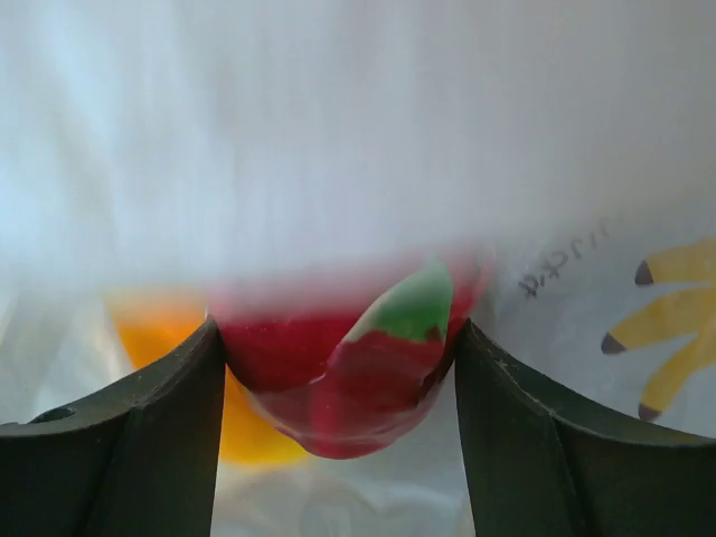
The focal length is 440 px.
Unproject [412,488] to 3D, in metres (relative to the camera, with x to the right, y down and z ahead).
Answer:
(0.027, 0.106, 0.213)

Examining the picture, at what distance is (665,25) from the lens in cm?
15.6

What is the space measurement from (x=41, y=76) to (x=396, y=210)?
0.223 m

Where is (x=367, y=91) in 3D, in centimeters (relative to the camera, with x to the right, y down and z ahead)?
(0.4, -7.9, 19.2)

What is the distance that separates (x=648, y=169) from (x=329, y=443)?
151mm

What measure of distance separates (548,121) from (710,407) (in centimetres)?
12.7

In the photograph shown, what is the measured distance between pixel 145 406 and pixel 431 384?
0.256 feet

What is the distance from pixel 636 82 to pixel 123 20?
0.244m

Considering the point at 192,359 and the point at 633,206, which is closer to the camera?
the point at 192,359

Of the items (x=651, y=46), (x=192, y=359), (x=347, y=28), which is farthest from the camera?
(x=347, y=28)

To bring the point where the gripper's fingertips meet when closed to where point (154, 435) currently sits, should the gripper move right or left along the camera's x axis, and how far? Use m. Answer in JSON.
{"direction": "left", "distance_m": 0.036}

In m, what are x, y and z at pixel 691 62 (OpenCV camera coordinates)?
(0.119, -0.075, 0.155)

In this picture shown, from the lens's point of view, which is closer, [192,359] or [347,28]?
[192,359]

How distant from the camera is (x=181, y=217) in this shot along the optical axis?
0.754ft

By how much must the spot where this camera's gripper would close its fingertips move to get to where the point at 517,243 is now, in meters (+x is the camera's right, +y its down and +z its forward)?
(0.069, -0.032, 0.031)

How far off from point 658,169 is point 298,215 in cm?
14.9

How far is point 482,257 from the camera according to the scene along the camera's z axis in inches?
7.26

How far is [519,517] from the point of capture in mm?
94

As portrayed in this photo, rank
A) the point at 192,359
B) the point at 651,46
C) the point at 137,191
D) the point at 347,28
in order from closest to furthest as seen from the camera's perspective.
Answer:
the point at 192,359
the point at 651,46
the point at 347,28
the point at 137,191

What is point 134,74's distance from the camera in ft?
0.751

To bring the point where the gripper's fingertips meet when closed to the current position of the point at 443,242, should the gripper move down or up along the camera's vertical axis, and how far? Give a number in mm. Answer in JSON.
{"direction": "up", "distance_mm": 33}

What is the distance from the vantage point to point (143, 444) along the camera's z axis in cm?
8.0

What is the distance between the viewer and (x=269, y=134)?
20.9cm

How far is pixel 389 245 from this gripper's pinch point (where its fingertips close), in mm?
60

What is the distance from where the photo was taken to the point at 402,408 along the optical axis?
0.126 meters

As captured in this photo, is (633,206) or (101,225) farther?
(101,225)

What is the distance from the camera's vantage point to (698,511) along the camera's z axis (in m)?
0.050
